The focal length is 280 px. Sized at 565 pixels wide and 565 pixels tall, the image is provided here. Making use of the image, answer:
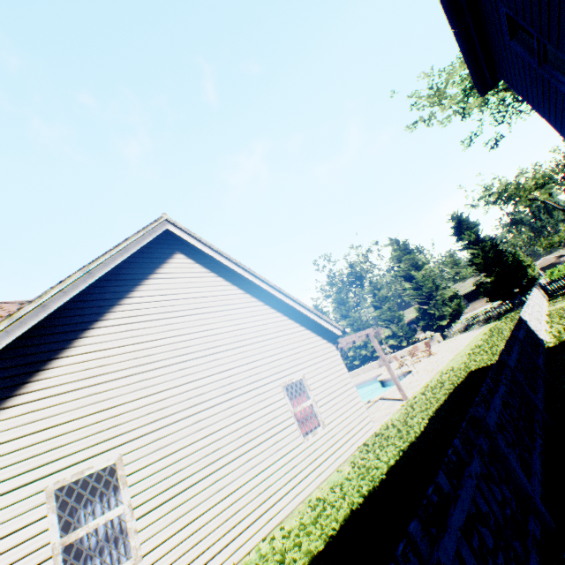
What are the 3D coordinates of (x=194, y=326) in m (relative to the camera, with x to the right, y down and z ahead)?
(-2.21, 1.10, 7.12)

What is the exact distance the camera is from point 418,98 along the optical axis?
21234 mm

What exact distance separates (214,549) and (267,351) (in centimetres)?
424

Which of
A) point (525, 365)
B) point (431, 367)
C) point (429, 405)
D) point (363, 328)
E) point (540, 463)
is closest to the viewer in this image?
point (540, 463)

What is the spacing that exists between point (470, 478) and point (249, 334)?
614cm

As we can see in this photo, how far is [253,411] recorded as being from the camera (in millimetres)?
6895

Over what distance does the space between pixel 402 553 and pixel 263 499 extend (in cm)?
529

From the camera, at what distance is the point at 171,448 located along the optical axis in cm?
543

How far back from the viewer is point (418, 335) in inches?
2162

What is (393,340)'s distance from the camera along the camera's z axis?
3491cm

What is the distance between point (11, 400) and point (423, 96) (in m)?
27.6

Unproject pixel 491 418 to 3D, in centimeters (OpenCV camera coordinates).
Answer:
(261, 169, 353)

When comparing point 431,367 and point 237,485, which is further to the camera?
point 431,367

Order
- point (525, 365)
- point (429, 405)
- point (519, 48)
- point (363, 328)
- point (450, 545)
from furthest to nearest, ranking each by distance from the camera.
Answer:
point (363, 328)
point (429, 405)
point (525, 365)
point (519, 48)
point (450, 545)

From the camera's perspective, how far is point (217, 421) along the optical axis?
245 inches

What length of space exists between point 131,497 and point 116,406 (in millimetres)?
1502

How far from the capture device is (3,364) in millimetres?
4594

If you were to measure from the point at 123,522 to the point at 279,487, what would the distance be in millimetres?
3091

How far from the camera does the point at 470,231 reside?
31.0 m

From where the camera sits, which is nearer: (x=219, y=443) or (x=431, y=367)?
(x=219, y=443)

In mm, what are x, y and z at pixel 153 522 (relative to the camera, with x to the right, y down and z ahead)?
(-2157, 3997, 4711)

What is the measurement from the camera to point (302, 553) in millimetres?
4141

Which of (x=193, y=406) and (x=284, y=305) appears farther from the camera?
(x=284, y=305)
